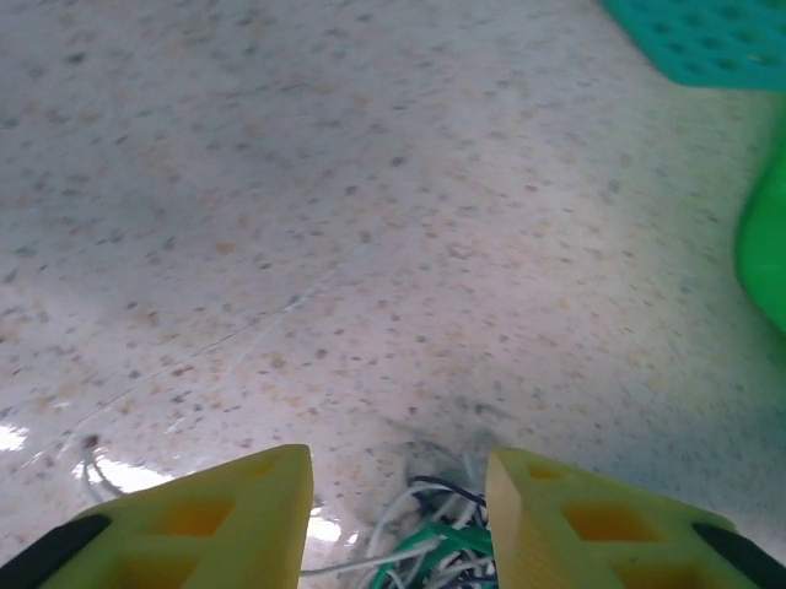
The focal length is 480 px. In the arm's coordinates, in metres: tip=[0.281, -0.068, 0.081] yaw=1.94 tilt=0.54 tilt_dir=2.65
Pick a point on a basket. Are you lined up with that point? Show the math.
Basket: at (716, 43)
Spot straight below the gripper: (313, 374)
Offset right in the image: about 0.124 m
Offset up in the image: about 0.107 m
Image right, in the arm's axes = (cos(yaw), sin(yaw)) = (cos(1.94), sin(1.94)) = (-0.361, 0.933)
Image up, in the arm's axes = (-sin(yaw), cos(yaw)) = (-0.933, -0.361)
Move = offset right * image right + offset up * image up = 0.124 * (-0.361, 0.933) + 0.107 * (-0.933, -0.361) = (-0.145, 0.077) m
Goal = tip + move = (0.281, -0.068) + (-0.145, 0.077) = (0.136, 0.009) m
Distance to move = sqrt((-0.145)^2 + 0.077^2) = 0.164 m
Lined up (within 0.02 m)? 0.164 >= 0.02, so no
